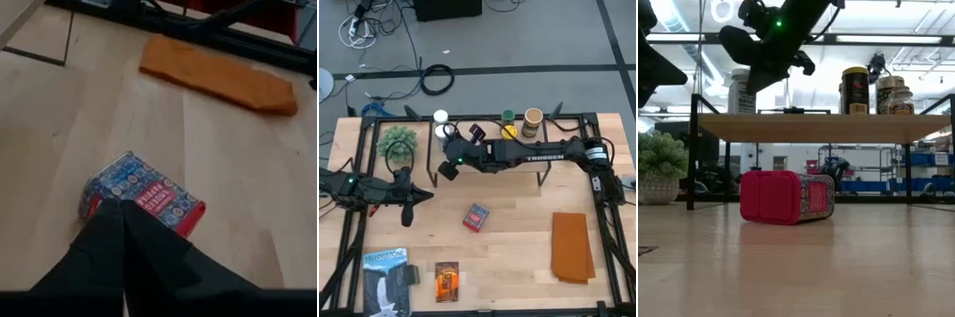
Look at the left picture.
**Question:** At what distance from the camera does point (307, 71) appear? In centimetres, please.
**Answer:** 69.4 centimetres

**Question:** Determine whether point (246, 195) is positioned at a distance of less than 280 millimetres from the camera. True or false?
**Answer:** false

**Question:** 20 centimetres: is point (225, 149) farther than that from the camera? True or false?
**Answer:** true

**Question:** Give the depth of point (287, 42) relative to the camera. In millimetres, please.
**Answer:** 761 millimetres

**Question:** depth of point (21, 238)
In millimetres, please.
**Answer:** 270 millimetres

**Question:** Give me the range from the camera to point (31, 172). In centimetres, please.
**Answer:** 32.4 centimetres

